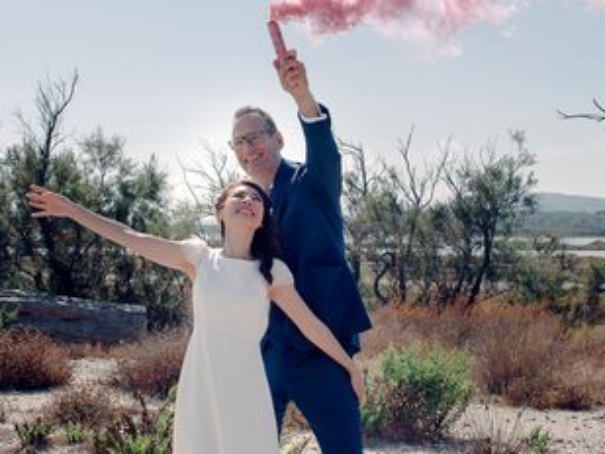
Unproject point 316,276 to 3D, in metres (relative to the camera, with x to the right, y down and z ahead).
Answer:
(0.06, 0.20, 4.11)

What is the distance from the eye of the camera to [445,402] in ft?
27.8

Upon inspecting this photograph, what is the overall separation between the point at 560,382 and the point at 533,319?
146 inches

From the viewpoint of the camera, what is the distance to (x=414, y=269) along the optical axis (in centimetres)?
2261

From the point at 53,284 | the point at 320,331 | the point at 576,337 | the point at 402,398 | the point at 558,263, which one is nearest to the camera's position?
the point at 320,331

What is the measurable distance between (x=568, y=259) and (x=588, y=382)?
14.8 metres

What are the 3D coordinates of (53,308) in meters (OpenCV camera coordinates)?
(-3.75, 1.23, 15.27)

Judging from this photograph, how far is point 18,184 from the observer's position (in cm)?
1994

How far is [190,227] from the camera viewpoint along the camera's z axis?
20771 millimetres

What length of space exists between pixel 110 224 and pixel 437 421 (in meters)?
4.77

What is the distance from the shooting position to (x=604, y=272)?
22.4 m

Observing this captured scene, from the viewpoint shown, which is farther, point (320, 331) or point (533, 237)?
point (533, 237)

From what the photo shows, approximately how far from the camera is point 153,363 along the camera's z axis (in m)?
10.6

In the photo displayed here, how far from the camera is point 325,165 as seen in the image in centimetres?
403

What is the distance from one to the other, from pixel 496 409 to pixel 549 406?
1.84ft

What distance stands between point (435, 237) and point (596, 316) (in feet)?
12.8

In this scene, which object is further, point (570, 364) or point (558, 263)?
point (558, 263)

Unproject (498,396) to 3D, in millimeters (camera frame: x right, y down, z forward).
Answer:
(2027, 1754, 10539)

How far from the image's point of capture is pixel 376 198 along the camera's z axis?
74.2 ft

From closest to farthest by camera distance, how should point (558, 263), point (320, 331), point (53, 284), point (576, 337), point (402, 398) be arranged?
point (320, 331)
point (402, 398)
point (576, 337)
point (53, 284)
point (558, 263)

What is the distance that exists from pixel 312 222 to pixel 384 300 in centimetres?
1735

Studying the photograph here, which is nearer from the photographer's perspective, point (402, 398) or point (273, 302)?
point (273, 302)

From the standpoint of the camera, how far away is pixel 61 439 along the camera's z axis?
7981 millimetres
